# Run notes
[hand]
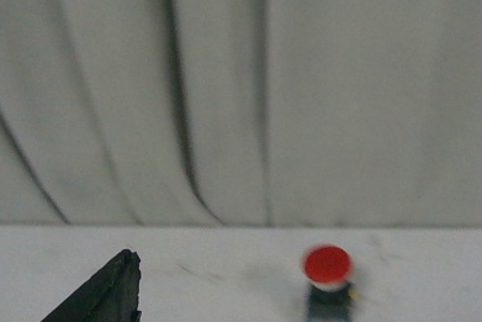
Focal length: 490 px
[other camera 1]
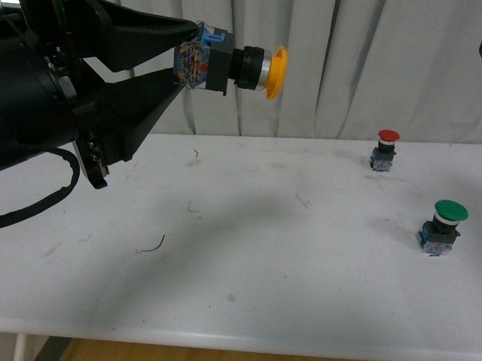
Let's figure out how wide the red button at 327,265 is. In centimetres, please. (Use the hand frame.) Around 3.7 centimetres.
